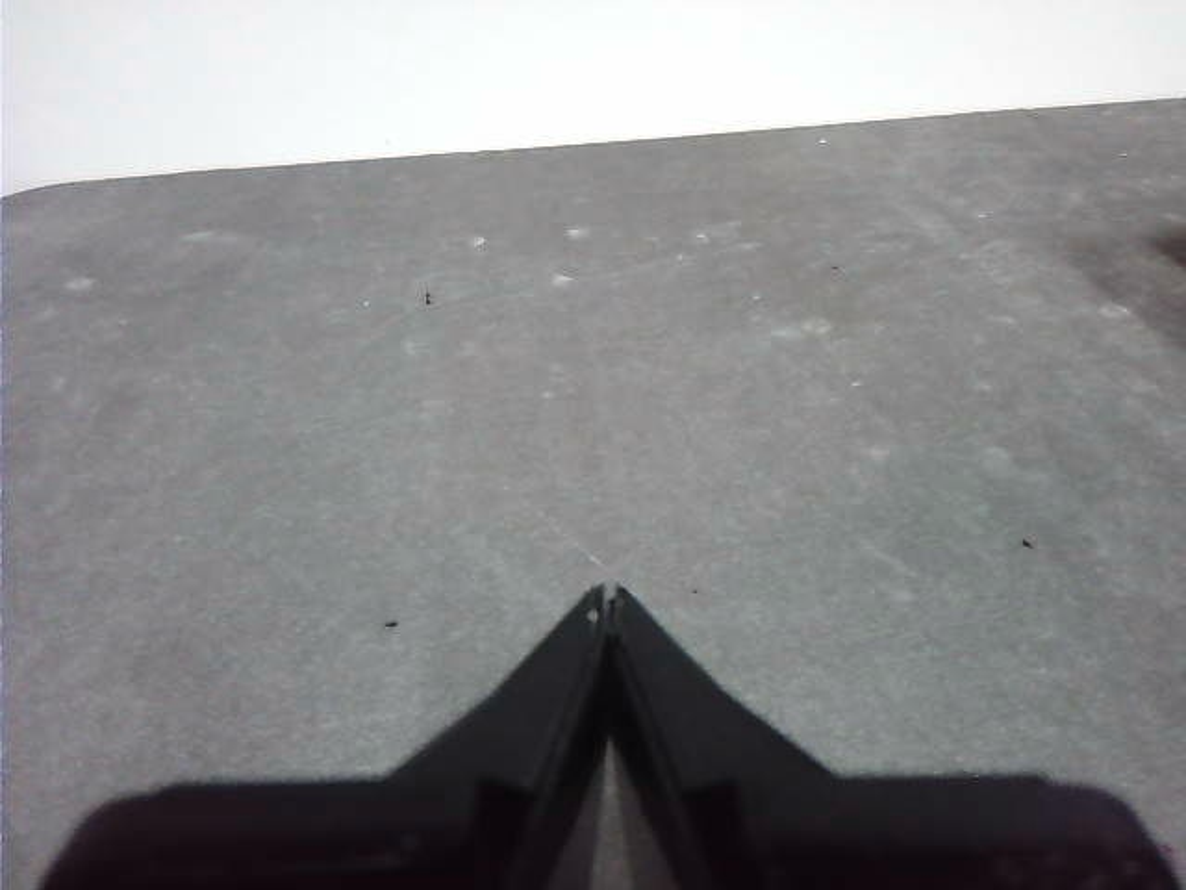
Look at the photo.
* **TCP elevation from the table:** 10.2 cm
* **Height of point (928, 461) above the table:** 0.0 cm
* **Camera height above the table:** 20.0 cm
